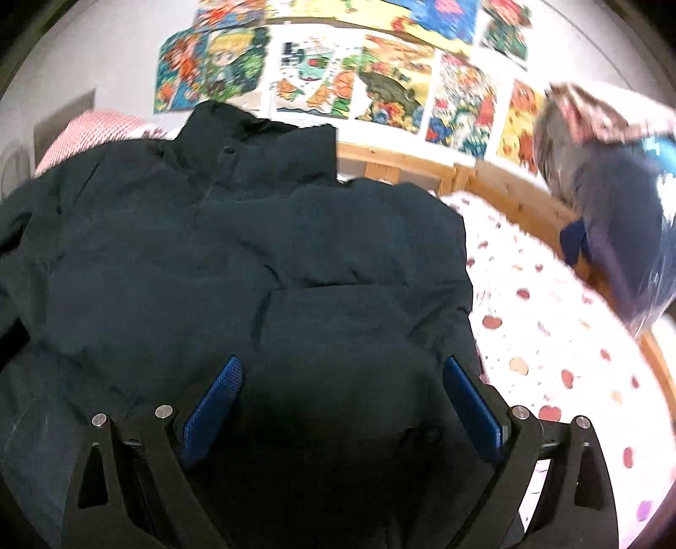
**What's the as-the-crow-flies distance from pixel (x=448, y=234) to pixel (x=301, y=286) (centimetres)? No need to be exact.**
14

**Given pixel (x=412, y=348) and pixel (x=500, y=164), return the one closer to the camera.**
pixel (x=412, y=348)

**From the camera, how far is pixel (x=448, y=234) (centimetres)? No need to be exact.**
22

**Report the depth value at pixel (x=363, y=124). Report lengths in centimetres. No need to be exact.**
76

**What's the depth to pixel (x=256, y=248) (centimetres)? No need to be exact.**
19

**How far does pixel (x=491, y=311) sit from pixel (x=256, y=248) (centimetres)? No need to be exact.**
21

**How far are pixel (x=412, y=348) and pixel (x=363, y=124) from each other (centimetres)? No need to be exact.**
85

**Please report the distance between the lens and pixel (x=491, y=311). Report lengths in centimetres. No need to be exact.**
21

